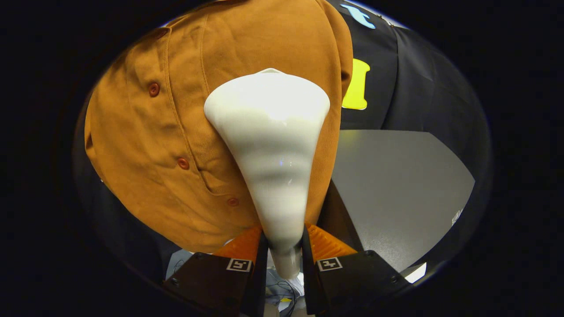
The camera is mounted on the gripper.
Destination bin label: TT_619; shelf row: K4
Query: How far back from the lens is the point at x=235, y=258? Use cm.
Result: 7.2cm
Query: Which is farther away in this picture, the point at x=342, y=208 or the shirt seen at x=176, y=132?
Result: the point at x=342, y=208
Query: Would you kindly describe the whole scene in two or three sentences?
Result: A gripper with orange fingertips is at the bottom of a wide-angle view, with a glossy white, vase-like object between its fingers. Behind it lies a rust-orange garment with buttons, next to a flat grey panel. A bright yellow item and a light blue item rest on dark material near the top right.
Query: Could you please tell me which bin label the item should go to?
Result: TT_619
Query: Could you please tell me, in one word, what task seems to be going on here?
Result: Grasping
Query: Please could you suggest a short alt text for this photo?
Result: Gripper holding a glossy white vase-like object
